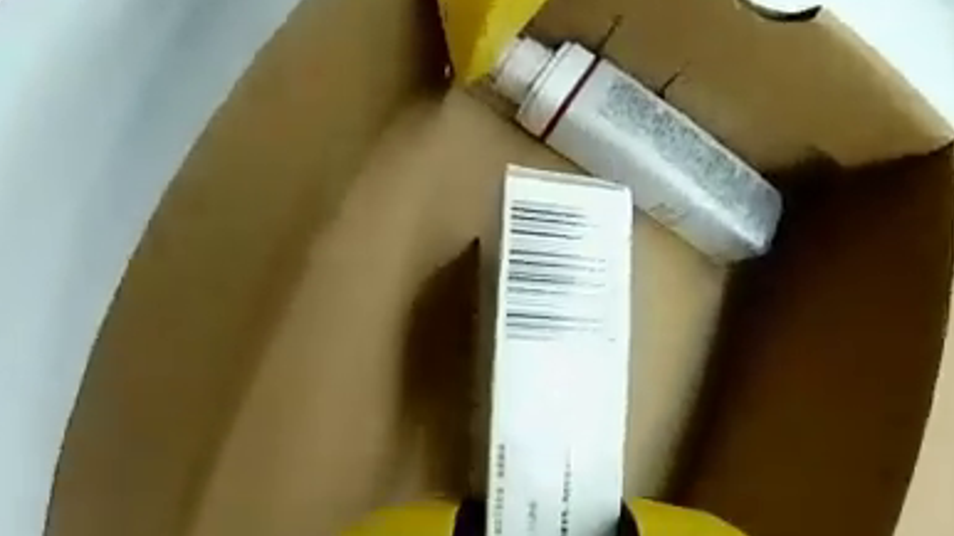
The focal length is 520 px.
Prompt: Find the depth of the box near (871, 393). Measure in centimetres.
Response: 11.2

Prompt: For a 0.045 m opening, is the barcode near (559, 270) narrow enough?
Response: Yes.

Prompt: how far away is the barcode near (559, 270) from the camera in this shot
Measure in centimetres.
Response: 10.5

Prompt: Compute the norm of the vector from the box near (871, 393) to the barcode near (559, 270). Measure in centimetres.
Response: 9.0

